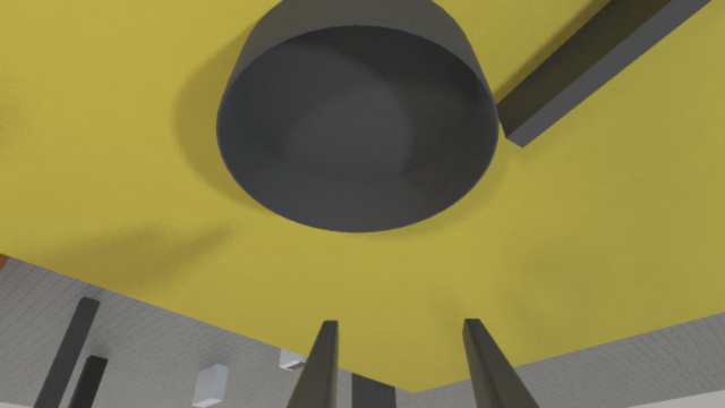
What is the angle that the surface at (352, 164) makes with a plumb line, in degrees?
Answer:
90
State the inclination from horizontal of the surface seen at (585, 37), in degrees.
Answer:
90
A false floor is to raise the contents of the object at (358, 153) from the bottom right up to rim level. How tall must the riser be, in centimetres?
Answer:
3.3
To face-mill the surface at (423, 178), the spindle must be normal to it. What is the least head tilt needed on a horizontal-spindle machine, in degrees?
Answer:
4
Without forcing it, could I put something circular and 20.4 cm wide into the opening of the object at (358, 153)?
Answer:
no
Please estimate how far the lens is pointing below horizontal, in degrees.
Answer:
39
